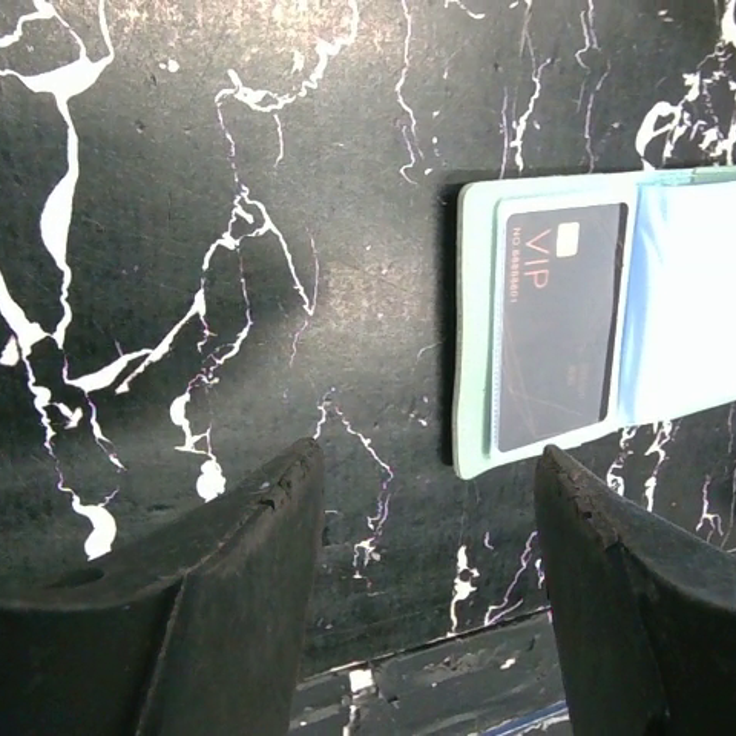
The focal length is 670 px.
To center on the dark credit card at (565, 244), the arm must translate right.
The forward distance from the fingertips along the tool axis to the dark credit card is 9.5 cm.
